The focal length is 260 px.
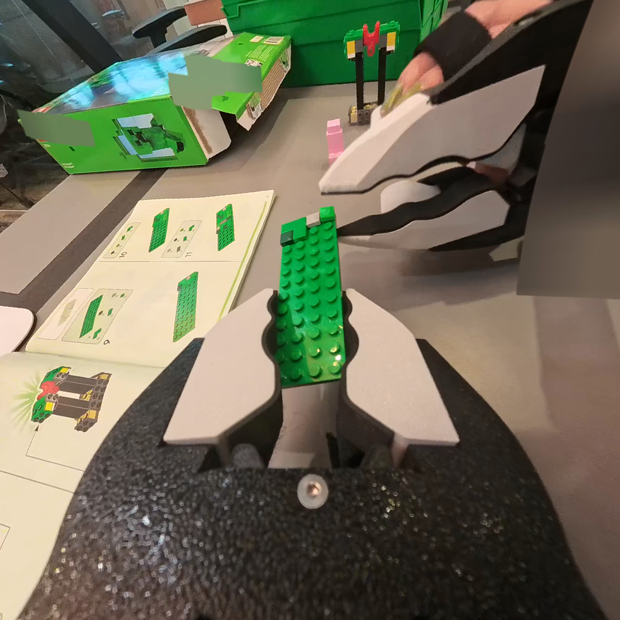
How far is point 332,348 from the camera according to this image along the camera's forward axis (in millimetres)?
102

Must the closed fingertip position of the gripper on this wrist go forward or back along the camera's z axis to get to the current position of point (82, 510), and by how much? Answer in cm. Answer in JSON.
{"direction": "back", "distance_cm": 9.4}

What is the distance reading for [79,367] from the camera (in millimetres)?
186

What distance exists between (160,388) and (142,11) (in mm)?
4418

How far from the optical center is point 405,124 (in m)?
0.106

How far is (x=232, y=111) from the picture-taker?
0.926ft

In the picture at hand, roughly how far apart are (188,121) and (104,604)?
1.283 ft

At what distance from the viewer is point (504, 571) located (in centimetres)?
4.1

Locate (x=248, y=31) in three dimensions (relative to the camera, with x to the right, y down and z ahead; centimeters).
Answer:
(-9.3, -42.1, 39.4)

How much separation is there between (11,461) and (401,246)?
270 millimetres

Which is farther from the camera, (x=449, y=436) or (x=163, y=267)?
(x=163, y=267)

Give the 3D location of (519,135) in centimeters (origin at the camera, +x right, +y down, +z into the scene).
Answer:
(10.0, -8.3, 12.4)

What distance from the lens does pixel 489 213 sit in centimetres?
13.7

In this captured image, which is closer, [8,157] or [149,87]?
[149,87]

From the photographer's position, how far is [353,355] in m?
0.099

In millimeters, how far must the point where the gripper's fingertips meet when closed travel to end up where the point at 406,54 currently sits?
409

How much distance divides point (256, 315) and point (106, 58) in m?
1.177

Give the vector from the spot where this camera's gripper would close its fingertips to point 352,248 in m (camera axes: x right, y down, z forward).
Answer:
(0.035, -0.042, 0.074)

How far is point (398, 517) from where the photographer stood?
4.6 cm

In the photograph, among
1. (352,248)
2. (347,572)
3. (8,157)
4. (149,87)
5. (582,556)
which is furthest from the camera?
(8,157)

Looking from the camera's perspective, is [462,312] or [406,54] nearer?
[462,312]

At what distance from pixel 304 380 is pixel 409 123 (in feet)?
0.367

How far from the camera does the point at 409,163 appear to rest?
117mm

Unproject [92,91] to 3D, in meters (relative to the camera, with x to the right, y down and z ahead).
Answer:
(-0.297, -0.299, 0.356)

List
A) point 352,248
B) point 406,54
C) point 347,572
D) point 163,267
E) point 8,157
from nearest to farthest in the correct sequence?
1. point 347,572
2. point 352,248
3. point 163,267
4. point 406,54
5. point 8,157

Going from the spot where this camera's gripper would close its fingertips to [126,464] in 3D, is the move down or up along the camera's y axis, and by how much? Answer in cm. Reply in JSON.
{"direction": "down", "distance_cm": 4.3}

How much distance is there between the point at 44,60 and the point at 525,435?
160.00 inches
